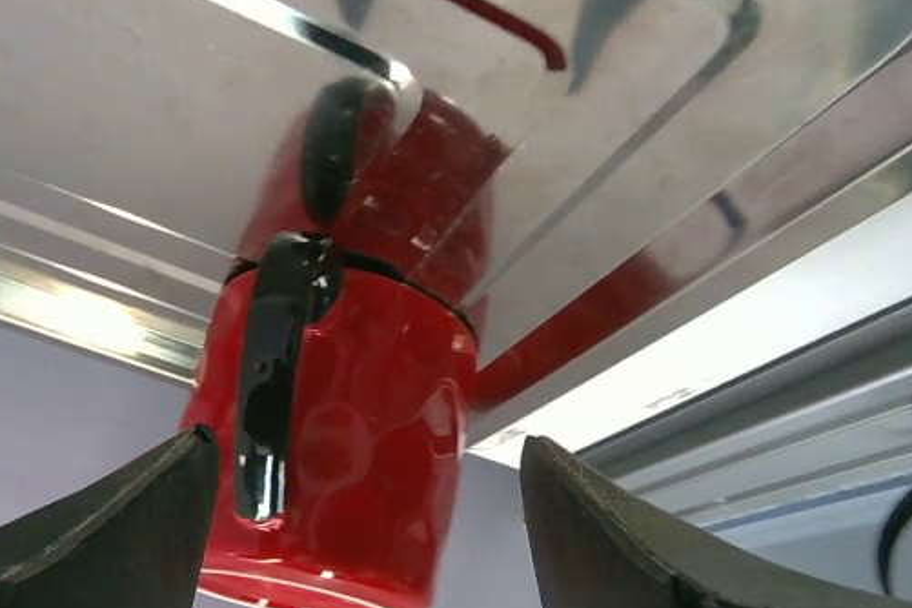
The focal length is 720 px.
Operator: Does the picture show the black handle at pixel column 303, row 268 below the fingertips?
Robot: No.
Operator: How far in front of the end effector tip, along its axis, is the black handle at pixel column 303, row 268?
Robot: 0.04 meters.
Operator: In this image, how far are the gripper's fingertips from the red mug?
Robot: 0.03 meters.
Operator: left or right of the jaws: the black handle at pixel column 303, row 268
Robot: Left.
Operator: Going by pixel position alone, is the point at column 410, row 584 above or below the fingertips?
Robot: Below.
